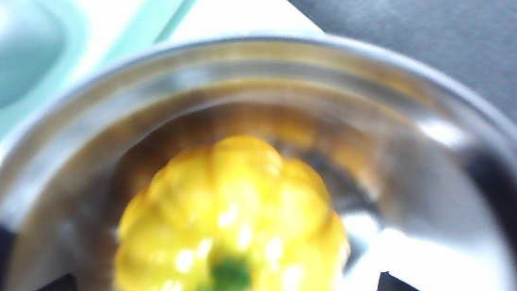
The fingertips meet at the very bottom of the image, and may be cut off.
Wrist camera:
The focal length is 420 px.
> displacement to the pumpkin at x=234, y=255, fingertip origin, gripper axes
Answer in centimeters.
right 0.1 / up 0.6 / forward 0.7
